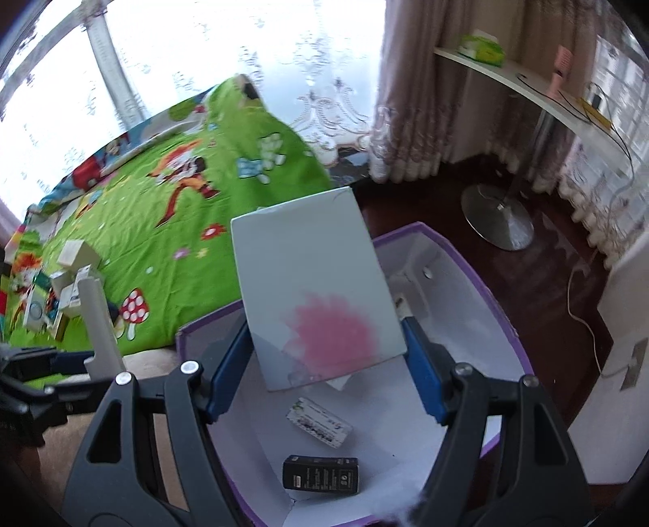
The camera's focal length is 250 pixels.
Depth of the purple-rimmed bin at 452,283 minus depth of the light white box at 312,284 in mm? Roughly is fine. Answer: 157 mm
Ranking the surface at 152,268 and the surface at 117,221 by distance from the camera, which comes out farther? Answer: The surface at 117,221
From the camera's point of view, is the surface at 388,89 or the surface at 275,133 farther away? Answer: The surface at 388,89
If I'm looking through this camera, how far away is the surface at 467,119 in mm? Roughly is fine. Answer: 915 mm
